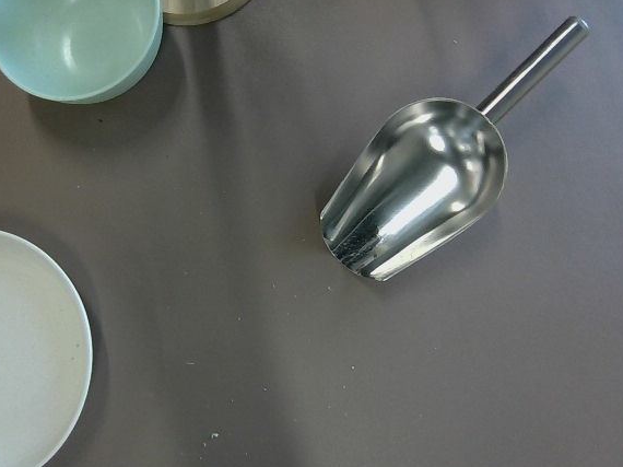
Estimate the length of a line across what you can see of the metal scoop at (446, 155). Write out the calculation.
Actual size ≈ 24.0 cm
Opposite edges: (341, 261), (581, 20)
Size in pixels = √((581 - 341)² + (261 - 20)²) = 340 px
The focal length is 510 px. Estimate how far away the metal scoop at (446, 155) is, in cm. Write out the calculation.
Distance from the camera = focal length · actual size / size in pixels = 510 · 24.0 / 340 = 36.0 cm
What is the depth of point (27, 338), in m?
0.405
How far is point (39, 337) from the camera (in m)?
0.404
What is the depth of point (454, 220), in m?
0.370
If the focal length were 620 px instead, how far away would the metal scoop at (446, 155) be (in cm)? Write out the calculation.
Distance from the camera = focal length · actual size / size in pixels = 620 · 24.0 / 340 = 43.8 cm
